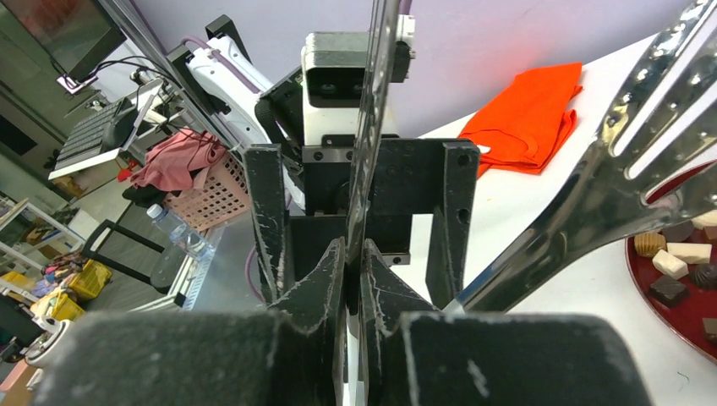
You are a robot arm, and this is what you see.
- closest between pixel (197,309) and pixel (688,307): Pixel (688,307).
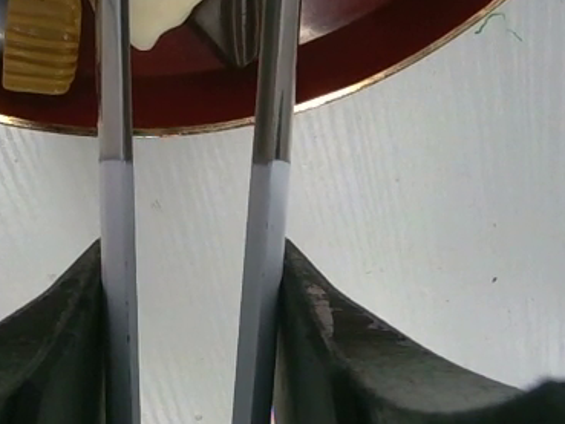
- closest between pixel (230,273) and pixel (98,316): Pixel (98,316).
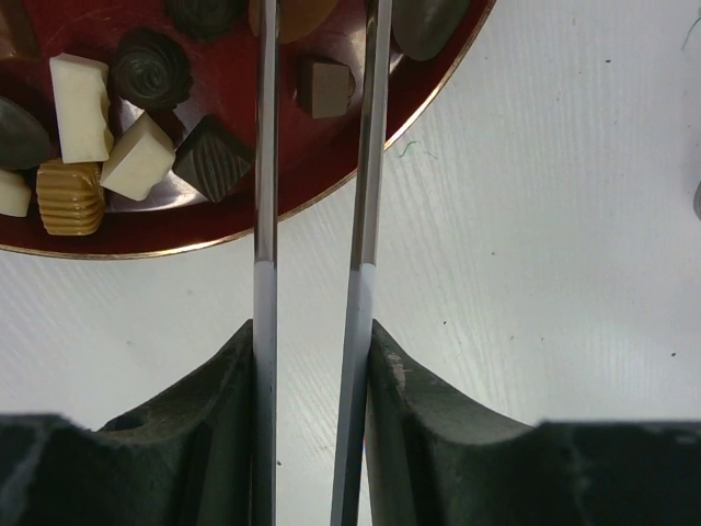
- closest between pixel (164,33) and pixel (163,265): Pixel (164,33).
